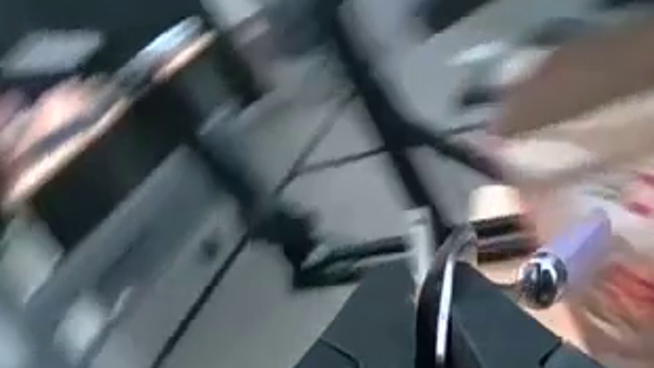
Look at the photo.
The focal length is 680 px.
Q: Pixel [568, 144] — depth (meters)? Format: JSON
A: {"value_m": 0.508}
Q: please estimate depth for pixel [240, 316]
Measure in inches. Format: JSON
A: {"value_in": 109.5}
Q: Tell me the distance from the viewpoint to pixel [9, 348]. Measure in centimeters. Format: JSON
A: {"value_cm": 203.9}
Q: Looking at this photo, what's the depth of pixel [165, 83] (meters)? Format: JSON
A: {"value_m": 2.648}
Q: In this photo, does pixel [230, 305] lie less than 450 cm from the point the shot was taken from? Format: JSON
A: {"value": true}
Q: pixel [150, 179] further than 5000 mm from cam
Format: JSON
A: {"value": false}
